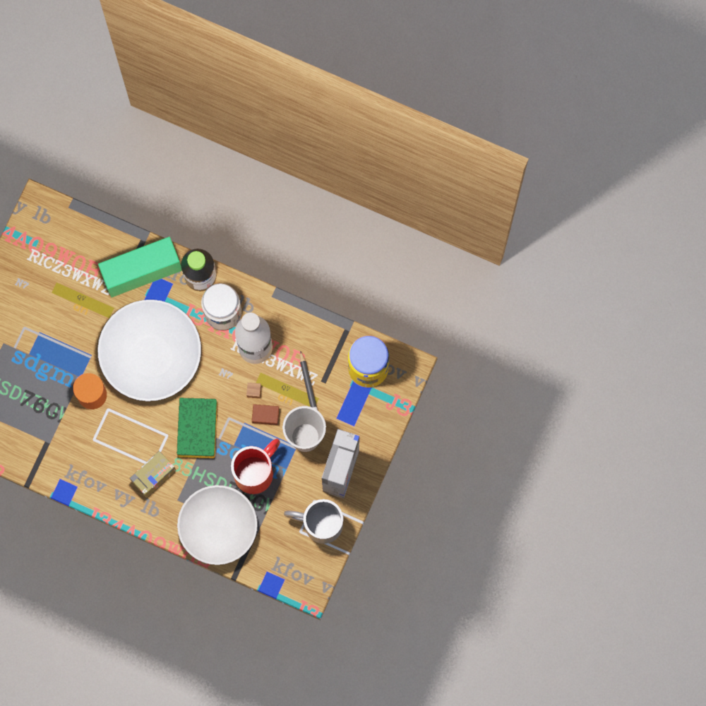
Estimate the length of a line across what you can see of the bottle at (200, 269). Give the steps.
Actual size ≈ 5.5 cm
Opposite edges: (183, 273), (214, 266)
Size in pixels = √((214 - 183)² + (273 - 266)²) = 32 px
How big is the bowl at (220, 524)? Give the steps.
Actual size ≈ 13.5 cm
Opposite edges: (178, 524), (256, 524)
Size in pixels = 256 - 178 = 78 px
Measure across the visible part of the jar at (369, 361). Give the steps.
Actual size ≈ 6.9 cm
Opposite edges: (348, 361), (388, 361)
Size in pixels = 388 - 348 = 40 px
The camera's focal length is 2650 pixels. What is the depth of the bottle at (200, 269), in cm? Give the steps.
Depth = focal length × actual size / size in pixels = 2650 × 5.5 / 32 = 455.5 cm
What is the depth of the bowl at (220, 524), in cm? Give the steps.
Depth = focal length × actual size / size in pixels = 2650 × 13.5 / 78 = 458.7 cm
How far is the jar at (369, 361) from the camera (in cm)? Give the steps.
Depth = focal length × actual size / size in pixels = 2650 × 6.9 / 40 = 457.1 cm
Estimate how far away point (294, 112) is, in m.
4.880
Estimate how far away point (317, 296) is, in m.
5.317
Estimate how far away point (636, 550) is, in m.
5.222
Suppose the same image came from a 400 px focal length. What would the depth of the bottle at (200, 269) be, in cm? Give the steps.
Depth = focal length × actual size / size in pixels = 400 × 5.5 / 32 = 68.8 cm
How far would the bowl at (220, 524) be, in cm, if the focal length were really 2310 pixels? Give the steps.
Depth = focal length × actual size / size in pixels = 2310 × 13.5 / 78 = 399.8 cm
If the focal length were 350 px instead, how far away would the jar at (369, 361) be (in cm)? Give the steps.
Depth = focal length × actual size / size in pixels = 350 × 6.9 / 40 = 60.4 cm
